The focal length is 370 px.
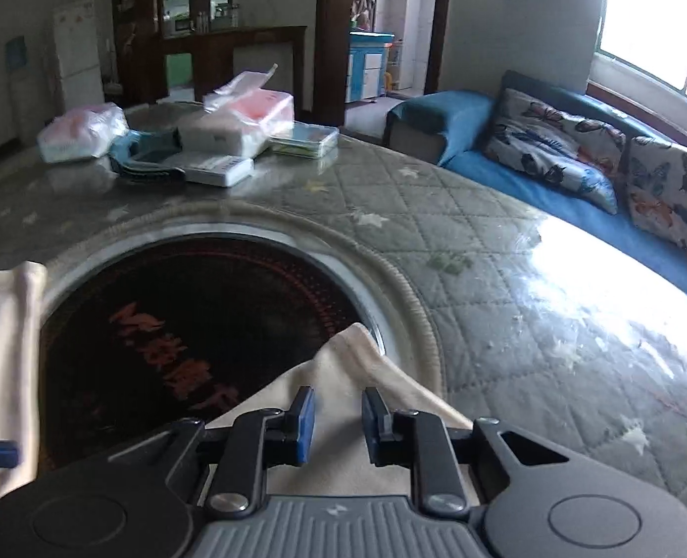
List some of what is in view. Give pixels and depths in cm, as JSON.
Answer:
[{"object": "round table", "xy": [509, 271], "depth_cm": 26.3}, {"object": "flat box", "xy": [304, 142], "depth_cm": 39.0}, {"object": "white plastic bag", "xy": [79, 131], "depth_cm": 38.2}, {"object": "blue tray", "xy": [143, 154], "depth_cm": 37.4}, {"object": "blue sofa", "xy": [489, 173], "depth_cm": 122.7}]

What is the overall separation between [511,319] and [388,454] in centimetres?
16.5

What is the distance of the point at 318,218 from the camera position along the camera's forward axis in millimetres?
299

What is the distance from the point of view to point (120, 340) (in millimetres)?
193

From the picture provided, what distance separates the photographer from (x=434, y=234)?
0.957ft

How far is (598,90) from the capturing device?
142.8 cm

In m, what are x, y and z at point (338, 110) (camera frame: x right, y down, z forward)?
(-0.033, -1.209, 2.427)

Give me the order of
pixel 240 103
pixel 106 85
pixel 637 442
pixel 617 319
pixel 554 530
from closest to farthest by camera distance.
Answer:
pixel 554 530
pixel 637 442
pixel 617 319
pixel 240 103
pixel 106 85

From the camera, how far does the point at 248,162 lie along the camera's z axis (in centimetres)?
34.7

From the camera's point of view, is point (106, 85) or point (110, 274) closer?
point (110, 274)

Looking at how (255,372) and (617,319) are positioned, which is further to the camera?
(617,319)

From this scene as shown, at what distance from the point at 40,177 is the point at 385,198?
0.487m

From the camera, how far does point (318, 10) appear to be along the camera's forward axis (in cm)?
188.0

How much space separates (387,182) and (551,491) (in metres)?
0.335

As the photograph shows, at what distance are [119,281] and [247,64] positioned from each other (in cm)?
247.2

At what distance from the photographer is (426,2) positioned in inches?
125.99

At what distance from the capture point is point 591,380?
18.6cm

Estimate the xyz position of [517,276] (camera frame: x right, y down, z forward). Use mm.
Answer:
(133, -4, 258)
